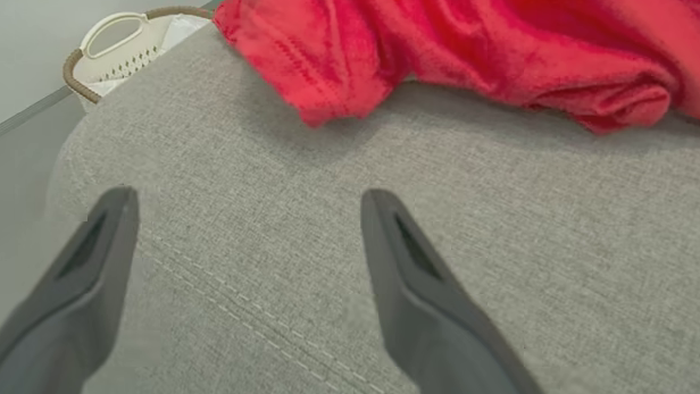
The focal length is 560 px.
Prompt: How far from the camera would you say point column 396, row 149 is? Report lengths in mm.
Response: about 237 millimetres

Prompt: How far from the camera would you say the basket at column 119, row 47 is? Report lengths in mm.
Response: about 708 millimetres

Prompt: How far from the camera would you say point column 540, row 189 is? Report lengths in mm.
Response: about 224 millimetres

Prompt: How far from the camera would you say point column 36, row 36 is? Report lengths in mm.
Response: about 647 millimetres

